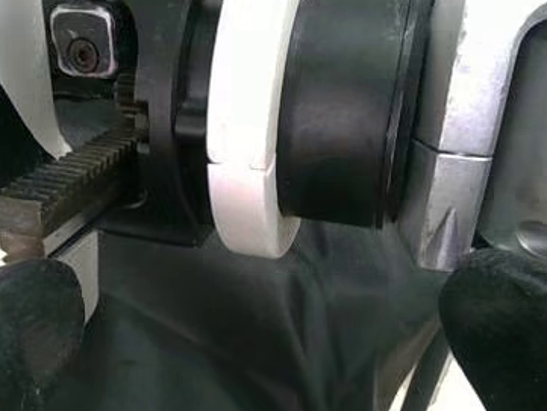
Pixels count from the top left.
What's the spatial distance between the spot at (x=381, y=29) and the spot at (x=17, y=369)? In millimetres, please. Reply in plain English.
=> Roughly 70mm.
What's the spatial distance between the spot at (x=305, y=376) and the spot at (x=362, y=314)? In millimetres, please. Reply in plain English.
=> Roughly 40mm.
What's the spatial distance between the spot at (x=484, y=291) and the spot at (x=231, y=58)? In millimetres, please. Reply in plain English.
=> Roughly 50mm.
